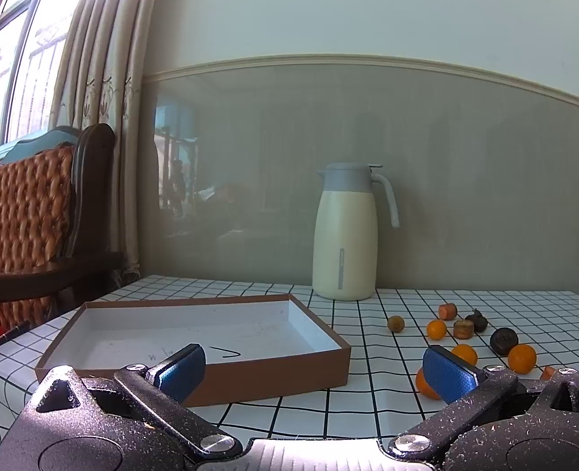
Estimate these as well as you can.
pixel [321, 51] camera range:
30.0 inches
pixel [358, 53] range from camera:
29.4 inches
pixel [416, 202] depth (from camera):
29.3 inches
